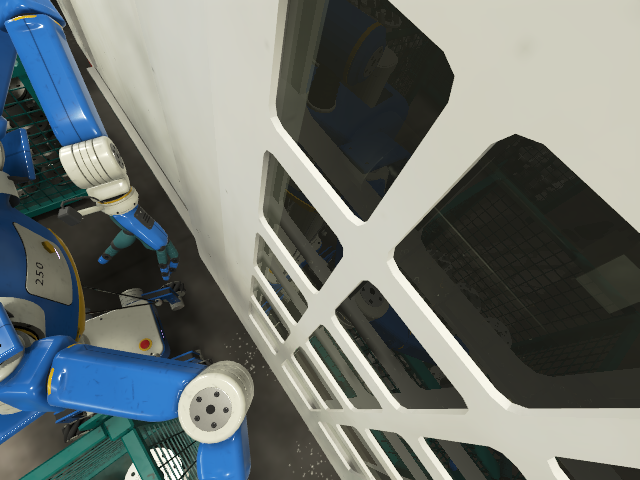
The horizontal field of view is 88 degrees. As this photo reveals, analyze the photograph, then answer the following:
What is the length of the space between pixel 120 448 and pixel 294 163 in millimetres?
1407

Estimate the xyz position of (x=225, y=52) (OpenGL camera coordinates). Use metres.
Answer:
(-0.069, 0.138, -0.244)

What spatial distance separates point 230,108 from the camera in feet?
0.932

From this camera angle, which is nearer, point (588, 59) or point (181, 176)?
point (588, 59)

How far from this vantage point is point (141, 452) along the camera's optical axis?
74.4cm

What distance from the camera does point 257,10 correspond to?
18.9 centimetres

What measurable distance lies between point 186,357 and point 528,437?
1.432 meters

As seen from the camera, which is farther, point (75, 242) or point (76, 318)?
point (75, 242)

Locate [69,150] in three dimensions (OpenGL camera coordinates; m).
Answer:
(-0.381, 0.136, -0.505)

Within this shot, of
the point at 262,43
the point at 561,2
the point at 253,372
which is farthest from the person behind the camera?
the point at 253,372

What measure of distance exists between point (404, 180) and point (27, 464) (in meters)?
1.915

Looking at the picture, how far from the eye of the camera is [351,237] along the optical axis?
223 millimetres

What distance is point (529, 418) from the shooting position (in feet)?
0.548

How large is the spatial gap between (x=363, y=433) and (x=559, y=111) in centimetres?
44.1

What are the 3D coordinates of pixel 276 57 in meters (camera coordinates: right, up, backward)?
(-0.026, 0.110, -0.200)

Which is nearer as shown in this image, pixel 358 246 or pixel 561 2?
pixel 561 2

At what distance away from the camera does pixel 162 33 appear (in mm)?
350

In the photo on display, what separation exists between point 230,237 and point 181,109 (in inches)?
7.50

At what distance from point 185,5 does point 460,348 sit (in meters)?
0.331

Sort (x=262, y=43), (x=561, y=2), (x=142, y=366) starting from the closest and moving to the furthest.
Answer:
(x=561, y=2)
(x=262, y=43)
(x=142, y=366)

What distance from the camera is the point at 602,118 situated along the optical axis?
89 mm

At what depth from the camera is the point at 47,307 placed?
643mm

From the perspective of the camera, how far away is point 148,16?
0.360 m
